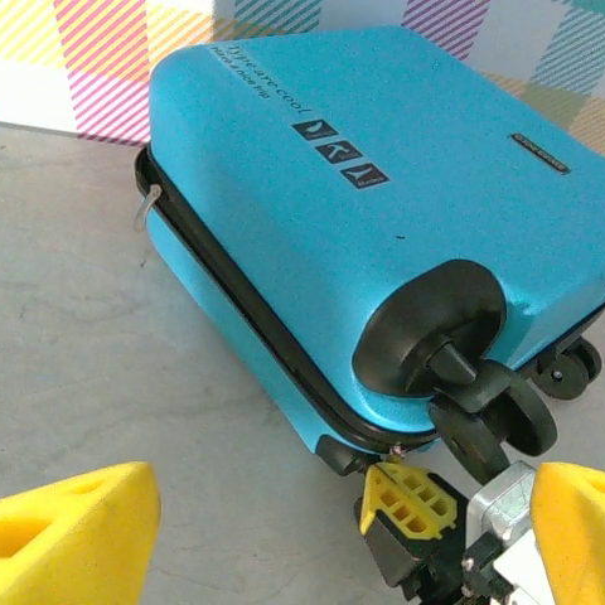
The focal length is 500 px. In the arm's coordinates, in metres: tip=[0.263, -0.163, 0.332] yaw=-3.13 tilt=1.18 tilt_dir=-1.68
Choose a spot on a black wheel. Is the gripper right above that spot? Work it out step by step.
Black wheel: at (494, 416)
Where the gripper would land: below the image
Gap right in the image ≈ 0.113 m
Gap up in the image ≈ 0.089 m
Image right, in the arm's axes = (cos(yaw), sin(yaw)) = (cos(-3.13), sin(-3.13)) = (-1.000, -0.012)
Image up, in the arm's axes = (-sin(yaw), cos(yaw)) = (0.012, -1.000)
Move = gap right × image right + gap up × image up = 0.113 × (-1.000, -0.012) + 0.089 × (0.012, -1.000) = (-0.112, -0.090) m
New position = tip + move = (0.263, -0.163) + (-0.112, -0.090) = (0.151, -0.253) m
Length of the move = √((-0.112)² + (-0.090)²) = 0.144 m
Lined up (within 0.02 m)? 0.144 ≥ 0.02, so no
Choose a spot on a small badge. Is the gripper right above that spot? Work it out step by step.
Small badge: at (538, 151)
Where the gripper would land: below the image
Gap right in the image ≈ 0.184 m
Gap up in the image ≈ 0.308 m
Image right, in the arm's axes = (cos(yaw), sin(yaw)) = (cos(-3.13), sin(-3.13)) = (-1.000, -0.012)
Image up, in the arm's axes = (-sin(yaw), cos(yaw)) = (0.012, -1.000)
Move = gap right × image right + gap up × image up = 0.184 × (-1.000, -0.012) + 0.308 × (0.012, -1.000) = (-0.180, -0.310) m
New position = tip + move = (0.263, -0.163) + (-0.180, -0.310) = (0.083, -0.473) m
Length of the move = √((-0.180)² + (-0.310)²) = 0.358 m
Lined up (within 0.02 m)? 0.358 ≥ 0.02, so no
